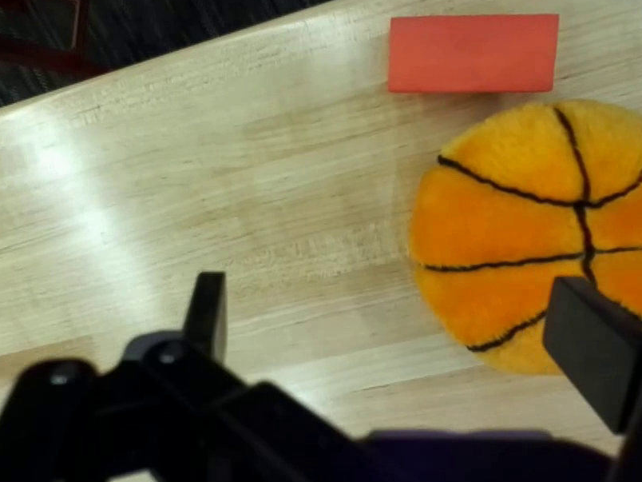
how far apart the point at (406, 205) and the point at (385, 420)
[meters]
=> 0.146 m
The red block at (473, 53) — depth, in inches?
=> 11.6 in
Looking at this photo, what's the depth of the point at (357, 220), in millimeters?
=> 361 mm
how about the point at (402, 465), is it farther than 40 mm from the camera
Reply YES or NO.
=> YES
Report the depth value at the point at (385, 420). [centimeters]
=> 39.6 cm
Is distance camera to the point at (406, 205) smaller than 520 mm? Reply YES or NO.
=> YES
